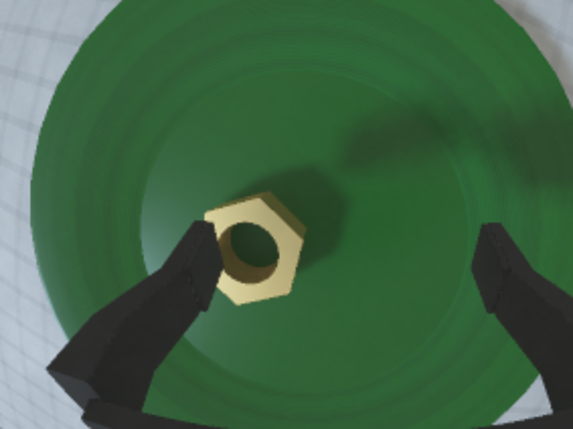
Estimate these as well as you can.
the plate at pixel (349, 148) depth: 0.147 meters
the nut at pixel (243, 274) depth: 0.151 meters
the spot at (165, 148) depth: 0.157 meters
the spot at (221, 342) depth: 0.172 meters
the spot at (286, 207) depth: 0.155 meters
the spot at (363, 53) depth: 0.136 meters
